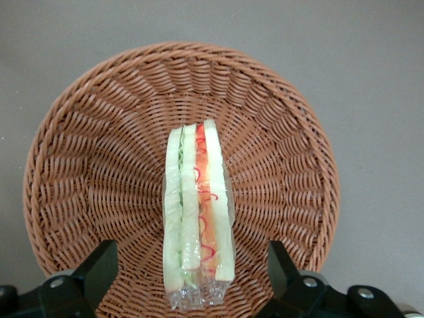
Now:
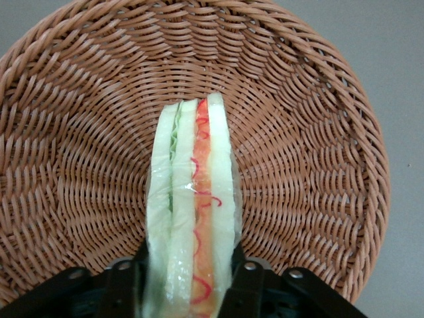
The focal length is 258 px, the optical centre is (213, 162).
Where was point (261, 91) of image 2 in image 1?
[244, 115]
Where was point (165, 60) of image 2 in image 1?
[170, 94]
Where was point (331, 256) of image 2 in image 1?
[302, 238]
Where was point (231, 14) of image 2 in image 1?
[219, 65]
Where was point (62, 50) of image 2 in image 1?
[97, 93]
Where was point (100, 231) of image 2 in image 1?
[122, 228]
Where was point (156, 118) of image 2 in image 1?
[165, 138]
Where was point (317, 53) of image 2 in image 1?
[281, 91]
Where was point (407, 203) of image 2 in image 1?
[362, 197]
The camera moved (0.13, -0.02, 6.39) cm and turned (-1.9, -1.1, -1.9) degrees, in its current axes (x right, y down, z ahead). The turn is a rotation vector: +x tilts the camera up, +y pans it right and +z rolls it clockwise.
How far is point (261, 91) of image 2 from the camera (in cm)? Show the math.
Match in image 1: (244, 115)
Lens distortion: small
With the camera's turn undone = (244, 115) rotated by (1.9, 1.1, 1.9) degrees = (251, 107)
Parallax in y = 107 - 91 = 16 px
Pixels from centre = 107 - 162 = -55 px
Depth = (focal length * move down - pixels from centre * move ahead) / parallax = (258 * (-0.02) - (-55) * 6.39) / 16 = (-5.16 - (-351.45)) / 16 = 346.29 / 16 = 21.6 cm
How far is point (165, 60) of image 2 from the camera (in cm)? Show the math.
Match in image 1: (170, 94)
Lens distortion: small
With the camera's turn undone = (170, 94) rotated by (1.9, 1.1, 1.9) degrees = (177, 84)
Parallax in y = 84 - 60 = 24 px
Pixels from centre = 84 - 162 = -78 px
Depth = (focal length * move down - pixels from centre * move ahead) / parallax = (258 * (-0.02) - (-78) * 6.39) / 24 = (-5.16 - (-498.42)) / 24 = 493.26 / 24 = 20.6 cm
